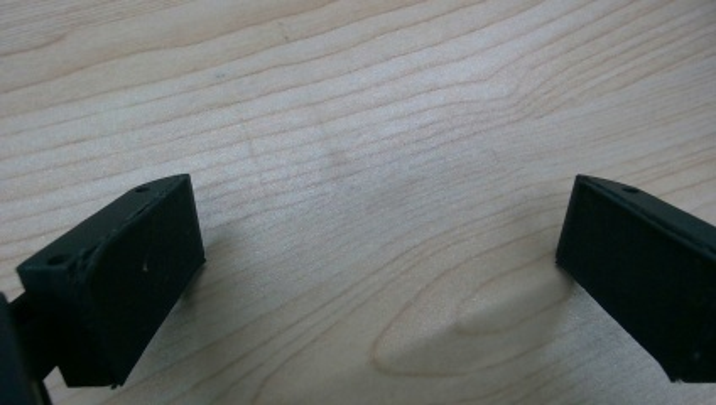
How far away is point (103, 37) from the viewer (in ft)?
0.424

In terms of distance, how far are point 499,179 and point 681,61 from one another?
0.095m

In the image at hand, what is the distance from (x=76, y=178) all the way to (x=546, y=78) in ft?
0.554

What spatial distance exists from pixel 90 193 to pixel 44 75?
0.046m

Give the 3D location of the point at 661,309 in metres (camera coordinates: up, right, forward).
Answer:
(-0.020, 0.057, 0.069)

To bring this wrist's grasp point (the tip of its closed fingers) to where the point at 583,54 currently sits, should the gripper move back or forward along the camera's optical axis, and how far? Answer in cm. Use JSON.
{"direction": "forward", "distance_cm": 3.2}

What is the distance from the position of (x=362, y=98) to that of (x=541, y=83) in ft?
0.225

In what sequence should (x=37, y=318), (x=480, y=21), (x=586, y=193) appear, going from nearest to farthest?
1. (x=37, y=318)
2. (x=586, y=193)
3. (x=480, y=21)

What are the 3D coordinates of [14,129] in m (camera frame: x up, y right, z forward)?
(0.024, -0.112, 0.119)

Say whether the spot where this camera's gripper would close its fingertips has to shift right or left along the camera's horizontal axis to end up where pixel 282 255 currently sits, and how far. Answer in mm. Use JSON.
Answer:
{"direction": "left", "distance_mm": 34}

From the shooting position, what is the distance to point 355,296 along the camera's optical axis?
0.375 ft

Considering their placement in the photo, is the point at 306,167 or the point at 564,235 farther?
the point at 306,167

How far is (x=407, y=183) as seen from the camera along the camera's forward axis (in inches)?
4.90

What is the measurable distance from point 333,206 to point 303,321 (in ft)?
0.122

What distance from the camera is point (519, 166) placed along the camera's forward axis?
12.9 centimetres

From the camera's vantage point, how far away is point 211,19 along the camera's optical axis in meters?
0.135

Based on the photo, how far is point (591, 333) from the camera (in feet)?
0.379

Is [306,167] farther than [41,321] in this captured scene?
Yes

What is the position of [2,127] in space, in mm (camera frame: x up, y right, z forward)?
(25, -116, 119)

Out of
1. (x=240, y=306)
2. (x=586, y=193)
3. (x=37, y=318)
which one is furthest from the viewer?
(x=240, y=306)

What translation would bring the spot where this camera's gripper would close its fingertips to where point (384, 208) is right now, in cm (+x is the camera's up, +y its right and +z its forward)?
(0.0, -0.1, 1.0)

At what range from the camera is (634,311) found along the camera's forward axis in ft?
0.245

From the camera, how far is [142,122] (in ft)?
0.405

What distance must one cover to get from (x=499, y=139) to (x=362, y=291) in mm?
72

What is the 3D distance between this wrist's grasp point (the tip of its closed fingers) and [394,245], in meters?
0.014

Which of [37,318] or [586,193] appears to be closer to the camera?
[37,318]

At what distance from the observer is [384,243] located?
119 mm
